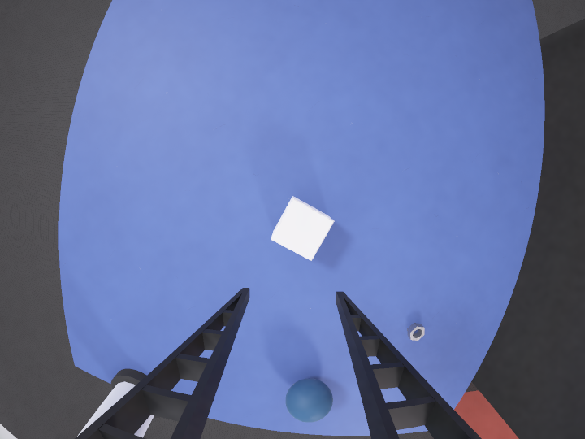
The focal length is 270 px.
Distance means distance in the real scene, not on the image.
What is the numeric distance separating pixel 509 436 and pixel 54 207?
2.98 metres

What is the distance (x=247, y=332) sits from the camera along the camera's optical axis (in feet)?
0.95

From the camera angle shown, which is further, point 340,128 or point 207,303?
point 207,303

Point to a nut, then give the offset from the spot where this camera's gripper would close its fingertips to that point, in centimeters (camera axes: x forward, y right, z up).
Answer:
(413, 328), offset (15.2, 14.4, -9.3)

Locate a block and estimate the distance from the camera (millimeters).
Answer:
(301, 228), 232 millimeters

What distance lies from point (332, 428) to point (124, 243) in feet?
1.25

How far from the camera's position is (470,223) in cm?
27.5

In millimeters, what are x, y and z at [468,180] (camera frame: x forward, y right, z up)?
(268, 205, 46)

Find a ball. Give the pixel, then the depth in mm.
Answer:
(309, 400), 251 mm

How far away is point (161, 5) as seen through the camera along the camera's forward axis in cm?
23.2

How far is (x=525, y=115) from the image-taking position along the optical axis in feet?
0.84

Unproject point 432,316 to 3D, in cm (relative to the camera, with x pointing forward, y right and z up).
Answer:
(29.1, 17.4, -12.0)

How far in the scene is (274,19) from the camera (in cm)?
24.0

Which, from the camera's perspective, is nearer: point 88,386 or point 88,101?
point 88,101

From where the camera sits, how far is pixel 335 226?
27.3cm

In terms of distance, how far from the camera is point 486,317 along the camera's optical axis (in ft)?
0.97

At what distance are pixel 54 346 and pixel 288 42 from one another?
2276mm

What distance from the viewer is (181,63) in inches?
9.68

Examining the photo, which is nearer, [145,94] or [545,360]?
[145,94]

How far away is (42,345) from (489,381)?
255.2cm
